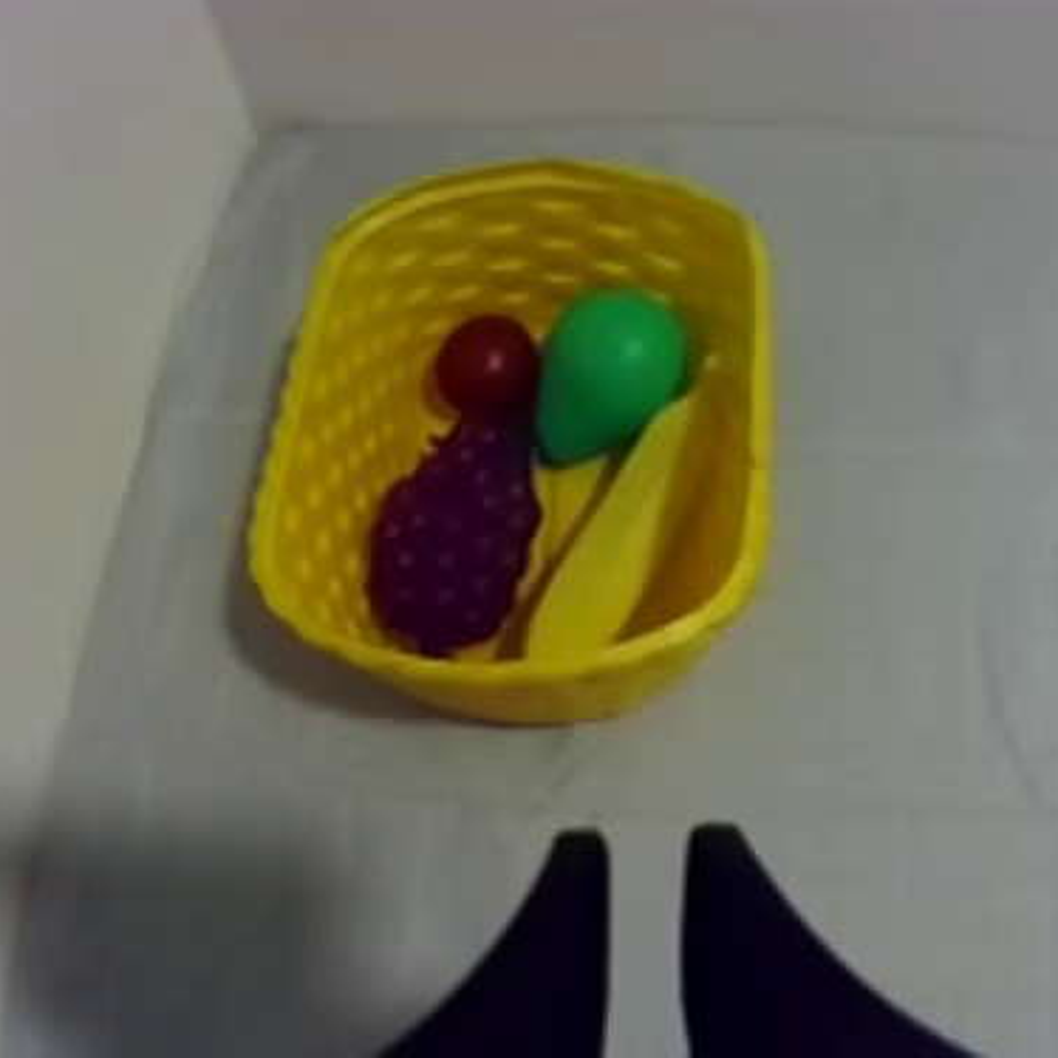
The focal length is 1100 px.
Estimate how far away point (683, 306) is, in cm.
47.4
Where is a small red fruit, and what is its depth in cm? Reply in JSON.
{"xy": [490, 357], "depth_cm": 48.5}
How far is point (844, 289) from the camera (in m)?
0.543
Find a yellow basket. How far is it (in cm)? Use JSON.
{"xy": [490, 239], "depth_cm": 47.3}
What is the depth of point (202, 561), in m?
0.508
